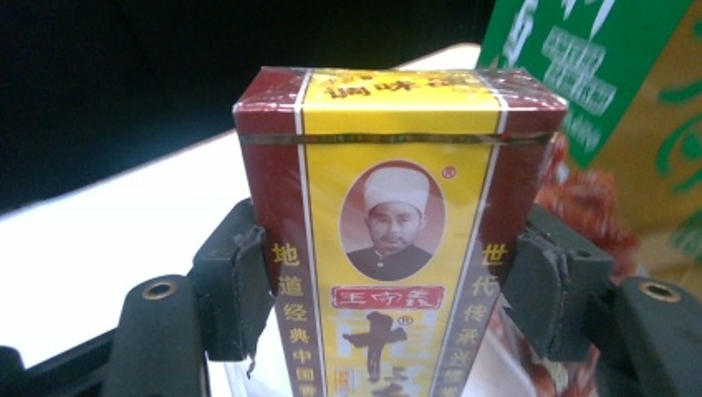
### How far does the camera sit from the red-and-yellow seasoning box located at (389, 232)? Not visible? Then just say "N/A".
7.9 cm

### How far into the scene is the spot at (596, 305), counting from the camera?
6.6 cm

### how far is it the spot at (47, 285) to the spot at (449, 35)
137.9 cm

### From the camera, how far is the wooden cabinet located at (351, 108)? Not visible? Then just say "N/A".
N/A

